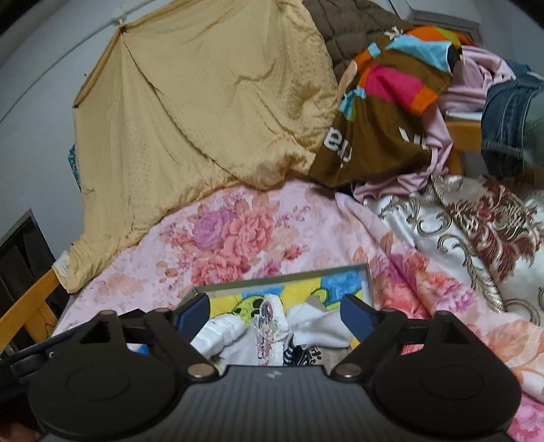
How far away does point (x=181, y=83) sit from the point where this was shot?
Roughly 84 cm.

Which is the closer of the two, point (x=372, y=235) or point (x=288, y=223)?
Point (x=372, y=235).

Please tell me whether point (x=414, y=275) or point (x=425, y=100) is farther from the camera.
Point (x=425, y=100).

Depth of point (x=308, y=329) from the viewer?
Roughly 21 cm.

